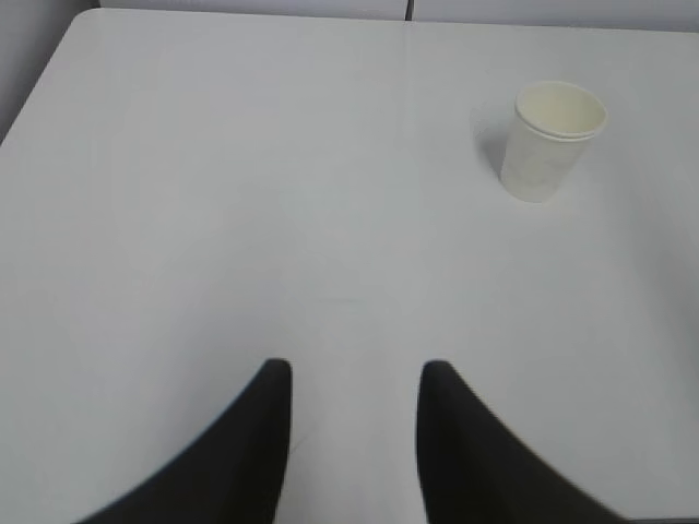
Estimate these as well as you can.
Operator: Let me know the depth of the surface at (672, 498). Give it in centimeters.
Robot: 32.8 centimetres.
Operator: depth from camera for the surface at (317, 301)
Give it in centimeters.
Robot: 40.6 centimetres.
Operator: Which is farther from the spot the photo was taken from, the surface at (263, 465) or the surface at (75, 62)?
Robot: The surface at (75, 62).
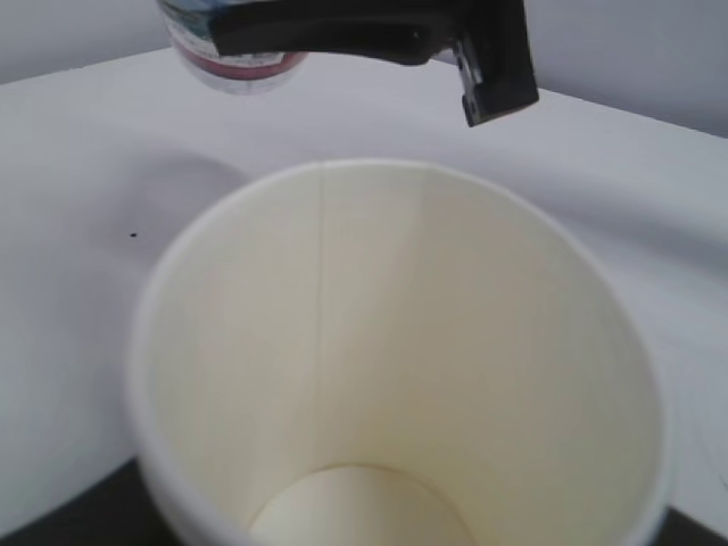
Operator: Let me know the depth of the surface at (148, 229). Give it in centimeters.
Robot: 26.9 centimetres.
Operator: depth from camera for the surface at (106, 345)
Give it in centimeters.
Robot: 20.2 centimetres.
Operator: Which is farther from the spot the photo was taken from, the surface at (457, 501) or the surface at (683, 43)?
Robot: The surface at (683, 43).
